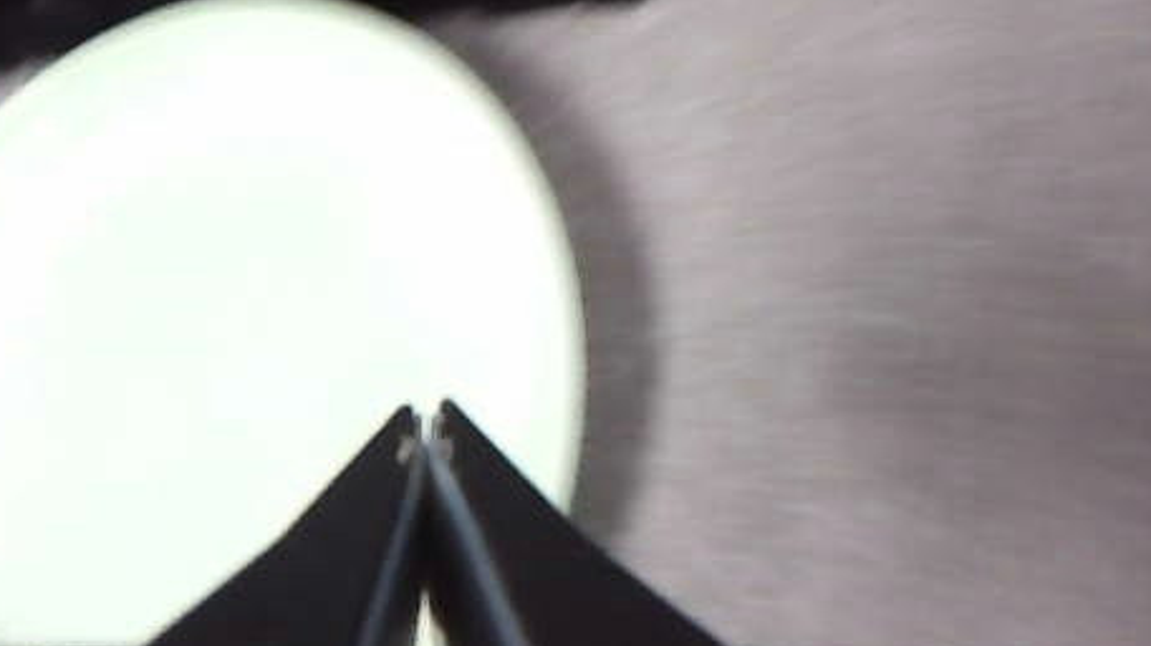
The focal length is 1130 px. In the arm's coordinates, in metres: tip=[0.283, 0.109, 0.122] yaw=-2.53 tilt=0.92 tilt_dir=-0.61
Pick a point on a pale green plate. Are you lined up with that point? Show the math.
Pale green plate: pixel (253, 228)
Where the gripper would land if it went straight down: (674, 623)
Gap right in the image: about -0.100 m
Gap up in the image: about 0.101 m
Image right, in the arm's axes = (cos(yaw), sin(yaw)) = (cos(-2.53), sin(-2.53)) = (-0.819, -0.574)
Image up, in the arm's axes = (-sin(yaw), cos(yaw)) = (0.574, -0.819)
Move = gap right * image right + gap up * image up = -0.100 * (-0.819, -0.574) + 0.101 * (0.574, -0.819) = (0.140, -0.025) m
New position = tip + move = (0.283, 0.109) + (0.140, -0.025) = (0.423, 0.084) m
Length of the move = sqrt(0.140^2 + (-0.025)^2) = 0.142 m
Lined up (within 0.02 m)? 0.142 >= 0.02, so no
